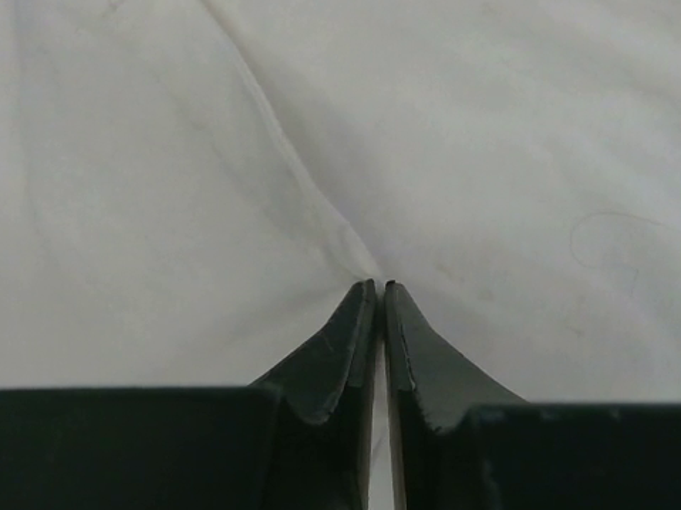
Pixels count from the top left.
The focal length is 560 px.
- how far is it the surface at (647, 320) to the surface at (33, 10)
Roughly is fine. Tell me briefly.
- My estimate is 21cm.
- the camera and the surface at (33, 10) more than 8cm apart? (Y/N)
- Y.
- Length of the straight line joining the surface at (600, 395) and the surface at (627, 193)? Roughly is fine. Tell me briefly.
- 6cm
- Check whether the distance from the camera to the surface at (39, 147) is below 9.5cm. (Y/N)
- N.
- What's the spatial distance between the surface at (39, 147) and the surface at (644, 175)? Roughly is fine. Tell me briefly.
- It's about 19cm.
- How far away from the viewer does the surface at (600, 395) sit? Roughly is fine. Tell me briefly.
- The depth is 17cm.
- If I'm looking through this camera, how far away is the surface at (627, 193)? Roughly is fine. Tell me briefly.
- Somewhere near 16cm.
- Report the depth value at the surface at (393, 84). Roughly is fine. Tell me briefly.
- Approximately 17cm.
